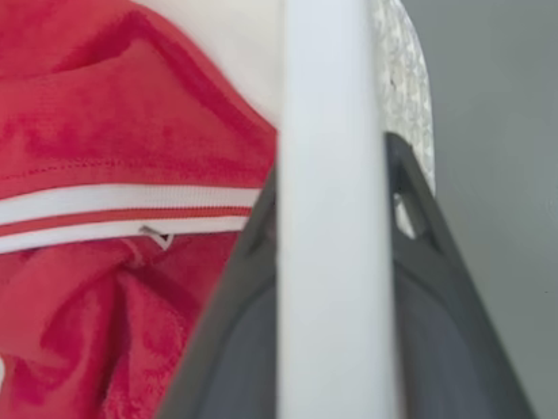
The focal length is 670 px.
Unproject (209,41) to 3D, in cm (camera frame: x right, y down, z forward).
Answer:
(-2.1, -5.1, 19.7)

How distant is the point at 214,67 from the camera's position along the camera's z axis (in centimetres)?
19.7

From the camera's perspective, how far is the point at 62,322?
186 millimetres

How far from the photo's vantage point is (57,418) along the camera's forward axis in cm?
18.9

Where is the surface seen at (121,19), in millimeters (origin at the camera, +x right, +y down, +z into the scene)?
(-47, -56, 195)

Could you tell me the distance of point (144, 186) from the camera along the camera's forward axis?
0.590ft

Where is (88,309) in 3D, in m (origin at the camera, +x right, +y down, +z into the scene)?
(-0.050, 0.026, 0.185)

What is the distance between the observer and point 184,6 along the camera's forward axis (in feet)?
0.650

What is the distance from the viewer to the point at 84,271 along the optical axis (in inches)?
7.13

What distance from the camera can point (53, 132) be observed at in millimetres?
182

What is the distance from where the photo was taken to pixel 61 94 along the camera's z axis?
18.4 centimetres

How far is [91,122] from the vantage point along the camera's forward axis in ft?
0.602
